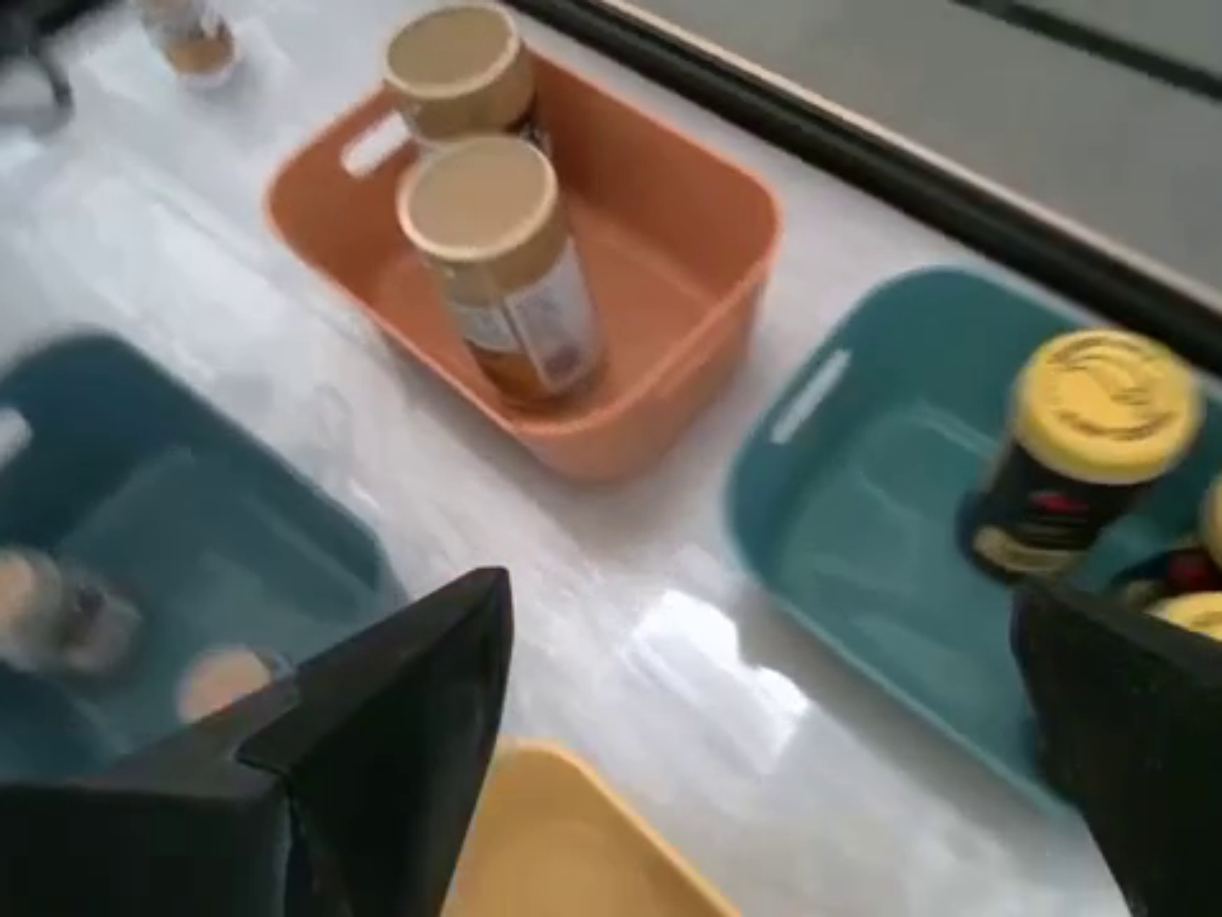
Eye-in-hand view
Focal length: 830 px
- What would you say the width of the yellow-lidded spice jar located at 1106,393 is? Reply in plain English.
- 0.049 m or so.
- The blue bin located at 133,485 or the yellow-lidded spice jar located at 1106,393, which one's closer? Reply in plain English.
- Closer: the yellow-lidded spice jar
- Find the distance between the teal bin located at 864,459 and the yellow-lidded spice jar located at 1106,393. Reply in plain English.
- It's about 0.125 m.
